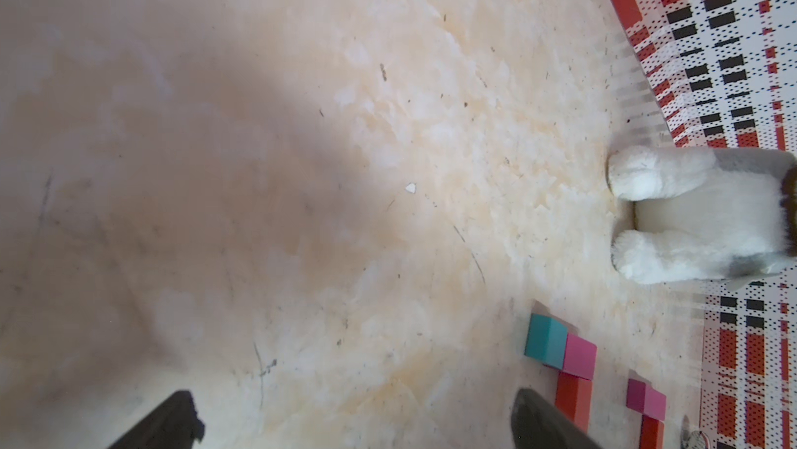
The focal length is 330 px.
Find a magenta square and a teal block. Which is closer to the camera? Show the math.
Magenta square: pixel (580, 349), depth: about 26.4 cm
Teal block: pixel (547, 335), depth: about 23.6 cm
Depths: 23.6 < 26.4
Closer: teal block
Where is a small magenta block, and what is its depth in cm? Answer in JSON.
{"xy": [646, 400], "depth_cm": 36.2}
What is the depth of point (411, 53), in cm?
18.0
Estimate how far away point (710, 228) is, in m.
0.30
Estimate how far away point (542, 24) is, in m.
0.27
